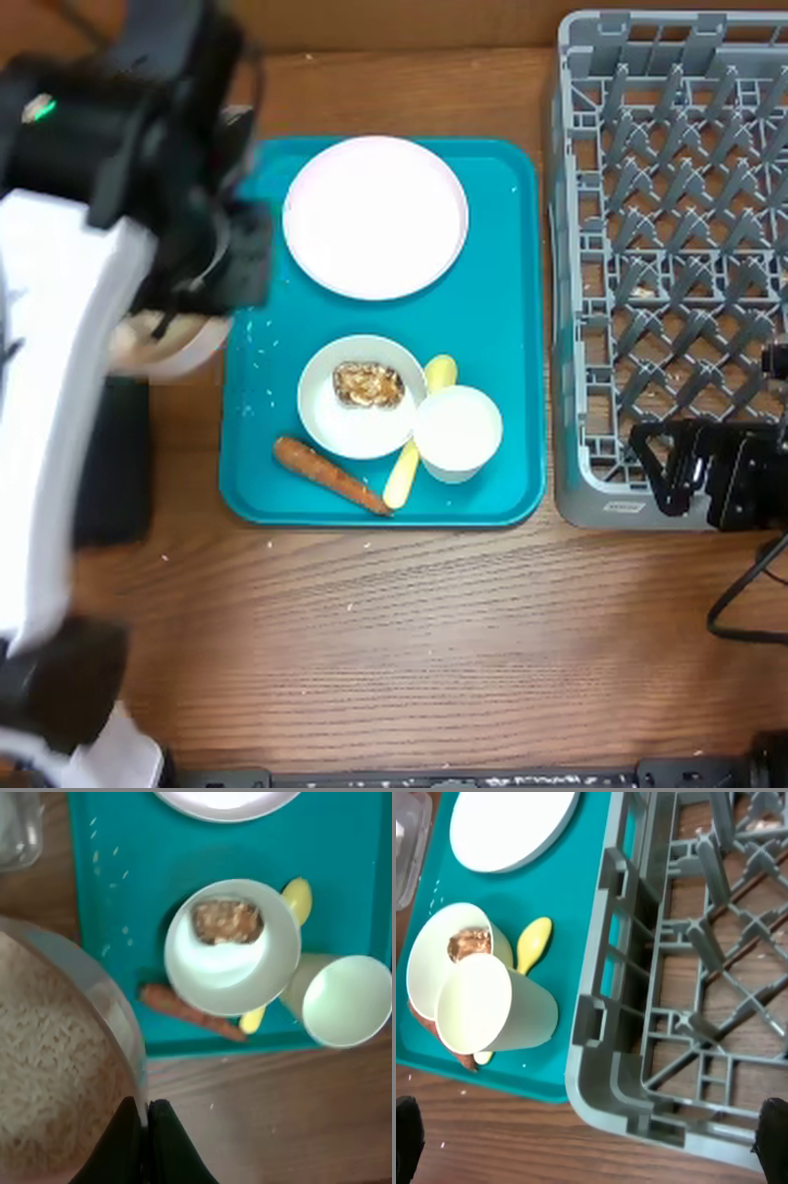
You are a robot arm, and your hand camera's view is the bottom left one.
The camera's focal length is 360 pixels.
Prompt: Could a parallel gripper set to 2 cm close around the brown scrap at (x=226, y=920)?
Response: Nope.

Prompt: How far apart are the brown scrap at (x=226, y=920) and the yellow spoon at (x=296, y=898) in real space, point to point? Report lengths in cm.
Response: Around 7.3 cm.

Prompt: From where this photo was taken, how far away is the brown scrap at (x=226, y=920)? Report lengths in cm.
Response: Around 32.3 cm.

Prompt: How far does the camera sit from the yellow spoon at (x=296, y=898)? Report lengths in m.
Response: Around 0.331 m.

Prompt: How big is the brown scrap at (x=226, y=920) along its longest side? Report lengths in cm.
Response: Around 6.7 cm.

